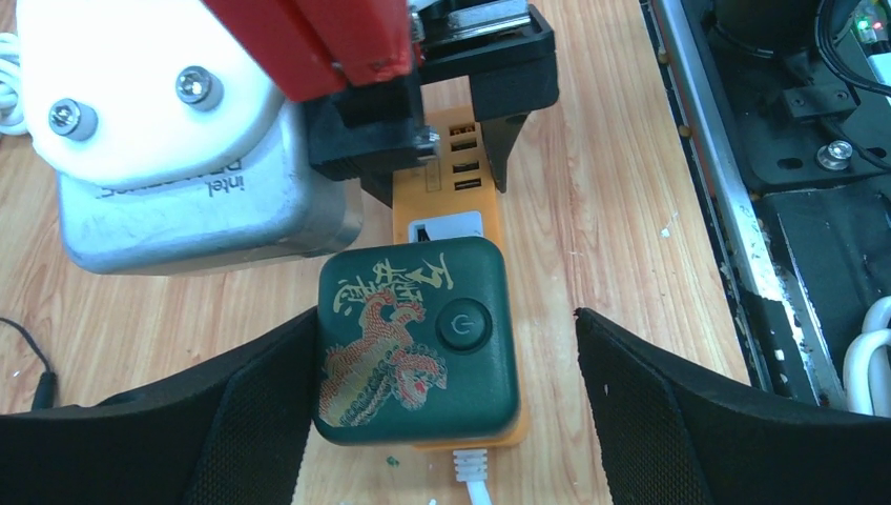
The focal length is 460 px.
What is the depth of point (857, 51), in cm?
23.0
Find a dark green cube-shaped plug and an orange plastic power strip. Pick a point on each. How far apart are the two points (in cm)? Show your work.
Dark green cube-shaped plug: at (418, 383), depth: about 11.4 cm
Orange plastic power strip: at (447, 188), depth: about 20.9 cm
Offset in the image plane: about 6.3 cm
Depth offset = 20.9 - 11.4 = 9.5 cm
Total distance = sqrt(offset in the image plane^2 + depth offset^2) = sqrt(6.3^2 + 9.5^2) = 11.4 cm
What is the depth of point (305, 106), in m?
0.064
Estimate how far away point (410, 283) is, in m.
0.122
